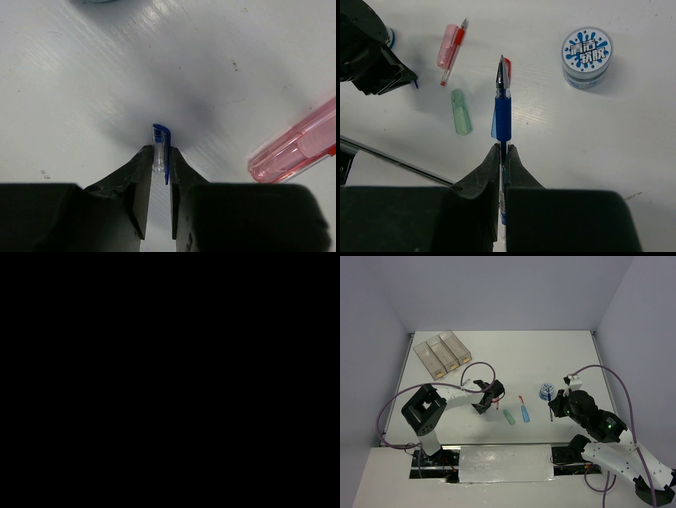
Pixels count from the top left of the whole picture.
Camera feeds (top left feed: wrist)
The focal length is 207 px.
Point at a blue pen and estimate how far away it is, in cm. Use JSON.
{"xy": [160, 143], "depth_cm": 13.6}
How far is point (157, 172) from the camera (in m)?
0.149
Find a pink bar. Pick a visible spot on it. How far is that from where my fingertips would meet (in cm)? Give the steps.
Where the fingertips would meet: at (159, 150), depth ≈ 14.9 cm
Pink bar: at (294, 153), depth ≈ 13.6 cm
Forward = object depth - fingertip depth = 13.6 - 14.9 = -1.3 cm
Right of the fingertips ≈ 9.0 cm
Down from the fingertips ≈ 0.0 cm
Distance = √(forward² + right² + down²) = √((-1.3)² + 9.0² + 0.0²) = 9.1 cm
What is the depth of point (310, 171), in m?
0.143
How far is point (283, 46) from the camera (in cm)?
11.3
